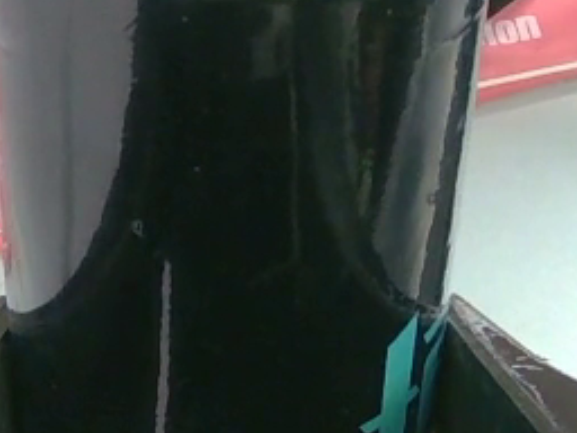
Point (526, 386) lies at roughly 10.4 centimeters from the camera.
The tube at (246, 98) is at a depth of 9.1 centimeters.
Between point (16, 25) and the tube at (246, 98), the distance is 2.8 centimeters.
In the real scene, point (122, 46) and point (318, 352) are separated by 4.3 centimeters, point to point.
